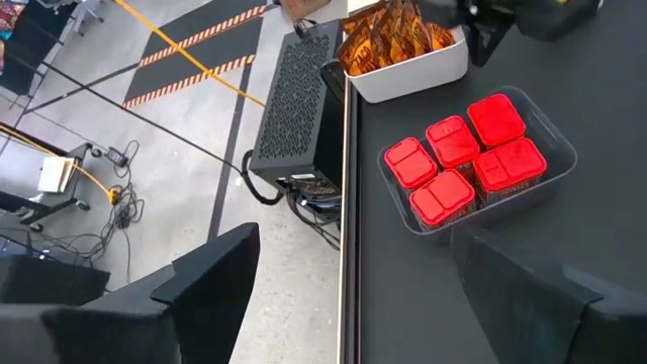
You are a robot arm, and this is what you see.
How far are the spot at (x=532, y=162) and the spot at (x=54, y=287) from each other?
A: 2.0 feet
B: 7.6 feet
C: 3.9 feet
Answer: B
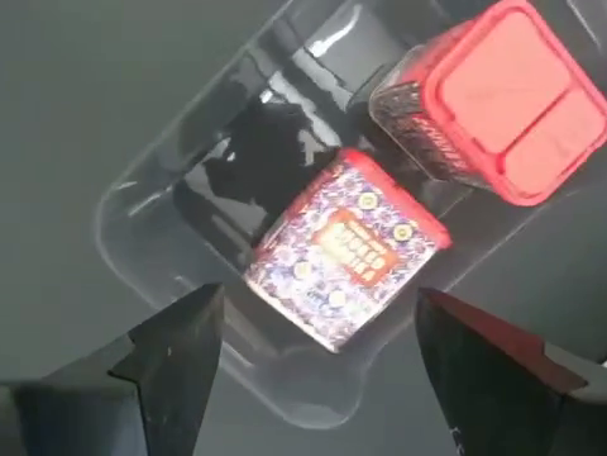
How far are the spot at (x=534, y=203) and the spot at (x=286, y=180) from each other?
A: 0.4 feet
B: 0.8 feet
Answer: A
